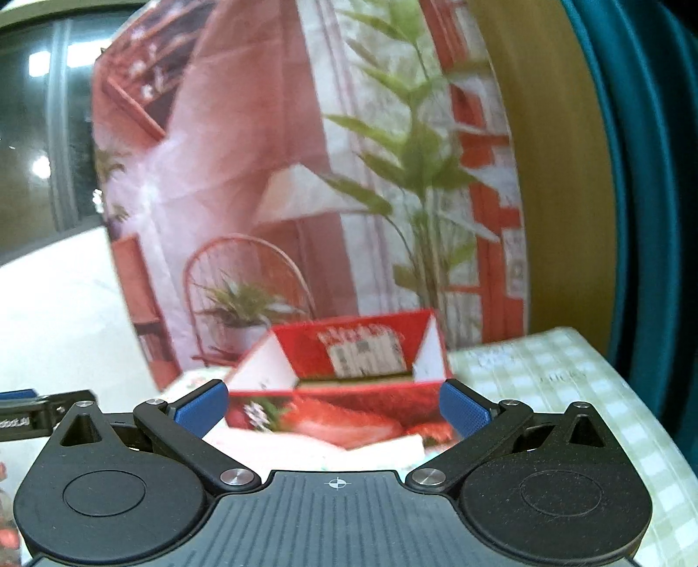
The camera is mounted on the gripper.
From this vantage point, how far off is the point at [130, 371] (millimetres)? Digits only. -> 1126
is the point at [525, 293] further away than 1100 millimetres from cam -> no
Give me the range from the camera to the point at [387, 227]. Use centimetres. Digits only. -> 67.1
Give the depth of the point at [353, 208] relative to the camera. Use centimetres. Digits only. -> 67.7
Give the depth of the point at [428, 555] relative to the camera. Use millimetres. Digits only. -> 37
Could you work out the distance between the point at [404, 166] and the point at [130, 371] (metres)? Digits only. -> 1.235
